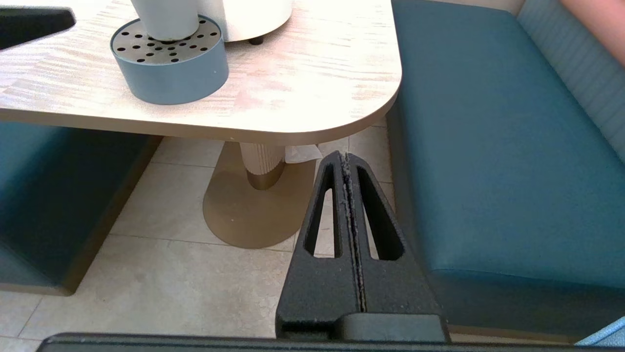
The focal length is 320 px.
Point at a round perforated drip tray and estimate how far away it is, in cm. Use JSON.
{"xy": [137, 48], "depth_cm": 34.9}
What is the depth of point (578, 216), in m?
0.619
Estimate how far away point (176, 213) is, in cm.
108.1
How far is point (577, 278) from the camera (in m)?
0.563
